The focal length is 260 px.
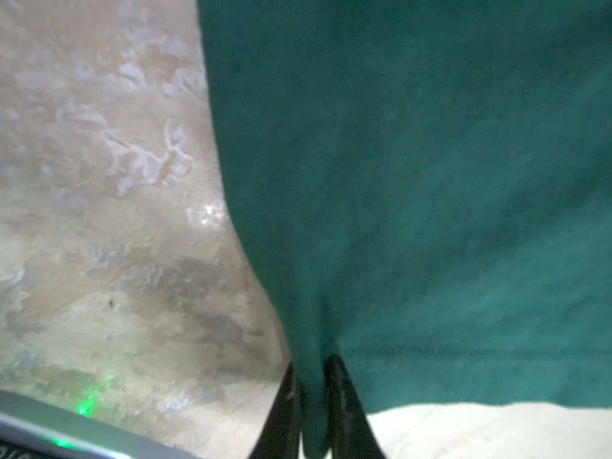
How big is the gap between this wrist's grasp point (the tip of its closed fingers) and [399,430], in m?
0.048

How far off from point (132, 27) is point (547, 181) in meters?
0.122

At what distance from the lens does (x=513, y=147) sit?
72 mm

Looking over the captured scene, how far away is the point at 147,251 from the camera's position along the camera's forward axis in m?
0.082

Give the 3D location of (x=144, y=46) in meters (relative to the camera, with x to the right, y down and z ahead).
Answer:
(-0.040, -0.043, 0.065)

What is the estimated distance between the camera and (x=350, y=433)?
63 millimetres

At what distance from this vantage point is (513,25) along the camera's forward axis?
62 mm

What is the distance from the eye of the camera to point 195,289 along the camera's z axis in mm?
85

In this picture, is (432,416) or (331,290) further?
(432,416)

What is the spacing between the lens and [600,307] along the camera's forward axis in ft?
0.295

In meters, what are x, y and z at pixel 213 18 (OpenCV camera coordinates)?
(-0.023, -0.048, 0.063)

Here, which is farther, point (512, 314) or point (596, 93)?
point (512, 314)

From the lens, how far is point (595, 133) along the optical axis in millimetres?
71

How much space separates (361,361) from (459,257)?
48 millimetres

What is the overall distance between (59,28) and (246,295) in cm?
8.0

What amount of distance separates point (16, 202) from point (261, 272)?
7.2 cm

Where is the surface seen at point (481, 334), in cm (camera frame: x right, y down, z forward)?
(6.4, 3.6, 9.2)

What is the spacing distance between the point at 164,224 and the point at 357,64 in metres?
0.069

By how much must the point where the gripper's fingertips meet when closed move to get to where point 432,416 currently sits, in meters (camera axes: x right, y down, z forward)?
(0.049, 0.023, 0.009)

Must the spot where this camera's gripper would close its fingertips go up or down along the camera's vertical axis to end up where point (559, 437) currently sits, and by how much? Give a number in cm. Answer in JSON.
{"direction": "down", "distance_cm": 3.7}

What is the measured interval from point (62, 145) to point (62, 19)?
0.094ft

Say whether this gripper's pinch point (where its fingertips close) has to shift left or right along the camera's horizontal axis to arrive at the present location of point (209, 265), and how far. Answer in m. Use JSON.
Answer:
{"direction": "left", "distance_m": 0.034}

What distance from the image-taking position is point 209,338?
0.298 ft

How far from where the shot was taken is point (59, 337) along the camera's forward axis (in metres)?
0.091
